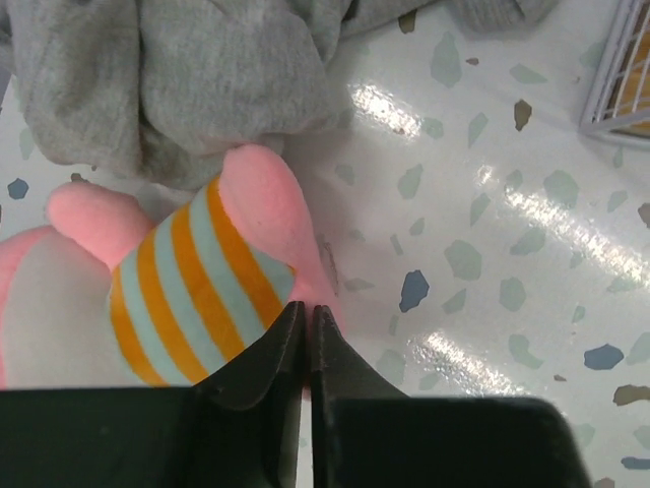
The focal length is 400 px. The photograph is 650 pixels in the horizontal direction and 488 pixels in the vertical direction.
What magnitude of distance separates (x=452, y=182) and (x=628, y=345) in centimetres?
10.5

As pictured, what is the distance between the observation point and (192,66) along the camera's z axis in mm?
132

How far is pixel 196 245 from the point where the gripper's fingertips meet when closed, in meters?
0.050

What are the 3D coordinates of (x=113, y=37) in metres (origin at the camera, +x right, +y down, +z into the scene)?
(-0.070, -0.067, 0.125)

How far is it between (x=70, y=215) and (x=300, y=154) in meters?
0.104

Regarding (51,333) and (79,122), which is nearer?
(79,122)

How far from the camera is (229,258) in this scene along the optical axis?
0.147m

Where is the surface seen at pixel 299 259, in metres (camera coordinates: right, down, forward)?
(-0.012, 0.005, 0.150)

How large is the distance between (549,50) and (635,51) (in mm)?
29

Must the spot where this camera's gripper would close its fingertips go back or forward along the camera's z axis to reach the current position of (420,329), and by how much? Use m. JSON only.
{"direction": "forward", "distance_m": 0.045}

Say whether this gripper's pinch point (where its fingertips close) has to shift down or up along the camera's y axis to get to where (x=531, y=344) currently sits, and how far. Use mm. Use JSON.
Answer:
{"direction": "down", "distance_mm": 20}

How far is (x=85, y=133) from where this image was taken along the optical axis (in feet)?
0.456

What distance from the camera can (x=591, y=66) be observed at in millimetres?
158

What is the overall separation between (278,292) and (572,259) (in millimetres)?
128

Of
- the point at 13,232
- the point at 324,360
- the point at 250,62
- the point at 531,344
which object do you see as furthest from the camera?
the point at 13,232

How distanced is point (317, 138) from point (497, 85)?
0.270ft

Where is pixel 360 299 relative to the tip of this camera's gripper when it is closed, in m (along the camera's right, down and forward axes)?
(0.022, 0.002, 0.050)

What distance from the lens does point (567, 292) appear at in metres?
0.175

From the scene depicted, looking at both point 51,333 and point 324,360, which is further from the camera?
point 51,333

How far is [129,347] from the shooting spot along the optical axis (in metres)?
0.162

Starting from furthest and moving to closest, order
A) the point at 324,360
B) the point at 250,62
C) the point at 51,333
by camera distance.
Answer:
the point at 51,333 > the point at 250,62 > the point at 324,360

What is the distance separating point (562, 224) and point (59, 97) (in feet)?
0.651

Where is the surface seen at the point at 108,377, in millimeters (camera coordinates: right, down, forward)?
(-93, 54, 163)

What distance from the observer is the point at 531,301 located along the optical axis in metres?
0.179

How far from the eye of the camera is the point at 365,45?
0.177 m

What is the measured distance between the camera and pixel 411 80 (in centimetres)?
17.6

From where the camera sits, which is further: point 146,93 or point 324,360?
point 146,93
